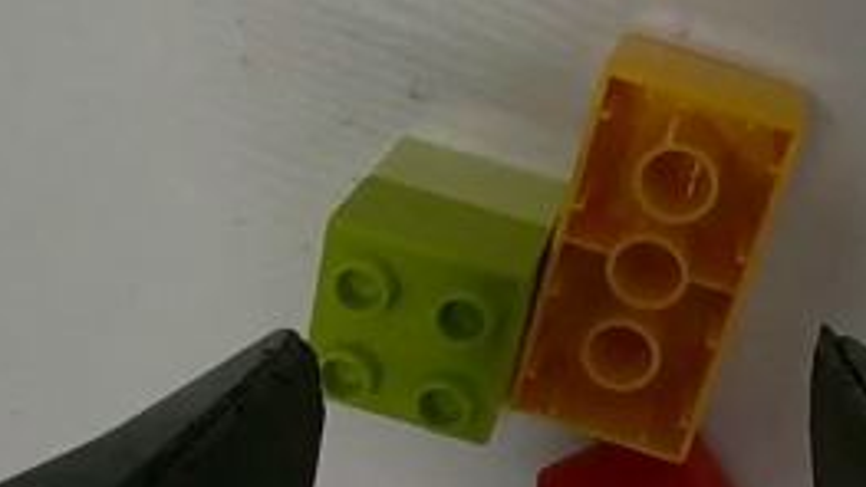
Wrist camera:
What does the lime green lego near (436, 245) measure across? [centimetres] The lime green lego near (436, 245): about 3.3 centimetres.
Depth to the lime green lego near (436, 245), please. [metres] 0.196 metres from the camera.
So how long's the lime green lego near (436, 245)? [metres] 0.047 metres, roughly.
